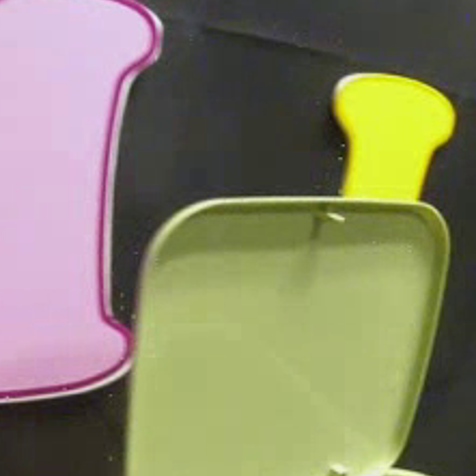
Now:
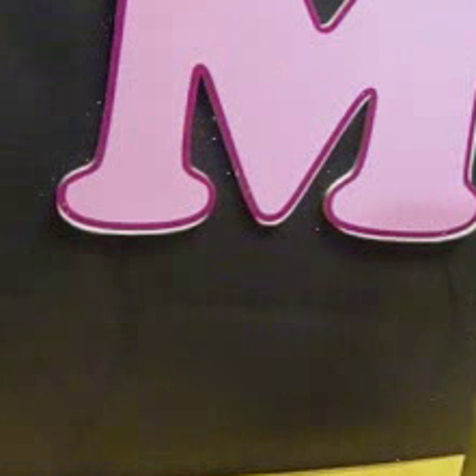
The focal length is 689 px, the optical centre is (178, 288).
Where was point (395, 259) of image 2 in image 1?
[33, 418]
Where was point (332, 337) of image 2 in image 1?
out of view
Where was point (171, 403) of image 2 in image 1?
out of view
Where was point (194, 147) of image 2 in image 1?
out of view
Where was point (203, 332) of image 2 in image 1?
out of view
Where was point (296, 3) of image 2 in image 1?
out of view
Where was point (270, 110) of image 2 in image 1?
out of view
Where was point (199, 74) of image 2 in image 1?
out of view
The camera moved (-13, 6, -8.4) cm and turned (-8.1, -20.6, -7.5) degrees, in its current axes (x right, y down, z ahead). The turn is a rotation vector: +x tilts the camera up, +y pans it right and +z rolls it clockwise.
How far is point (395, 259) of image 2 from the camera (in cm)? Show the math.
Match in image 1: (33, 418)
Lens distortion: too large to triangulate
Estimated depth ≈ 58.3 cm
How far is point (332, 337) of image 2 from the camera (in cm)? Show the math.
Match in image 1: out of view, so can't triangulate
Estimated depth ≈ 61.0 cm
